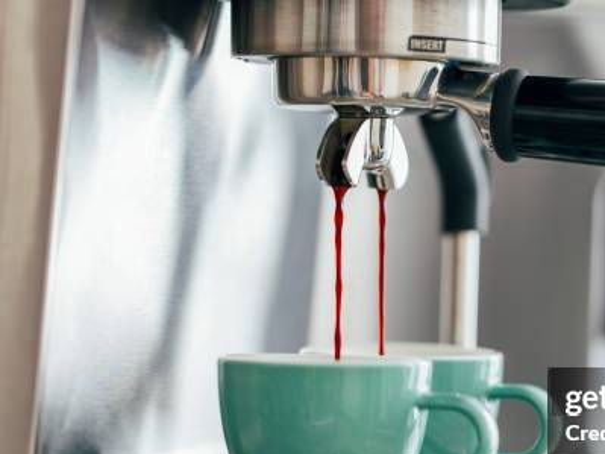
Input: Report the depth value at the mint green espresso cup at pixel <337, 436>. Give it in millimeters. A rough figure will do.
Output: 717
